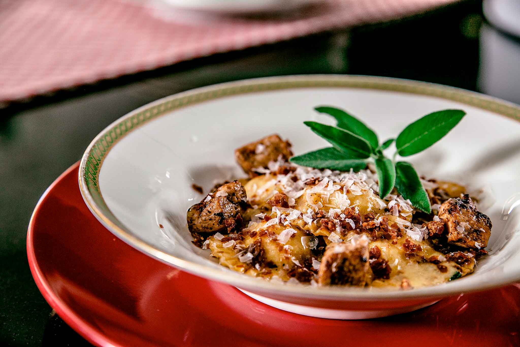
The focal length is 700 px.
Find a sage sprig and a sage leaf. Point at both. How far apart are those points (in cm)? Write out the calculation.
Sage sprig: pixel (370, 147), depth: about 35.0 cm
Sage leaf: pixel (328, 160), depth: about 34.4 cm
Offset across the image: about 2.2 cm
Depth offset = 35.0 - 34.4 = 0.6 cm
Distance = sqrt(offset across the image^2 + depth offset^2) = sqrt(2.2^2 + 0.6^2) = 2.3 cm
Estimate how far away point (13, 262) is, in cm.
32.4
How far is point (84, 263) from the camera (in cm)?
29.9
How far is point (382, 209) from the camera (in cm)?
32.8
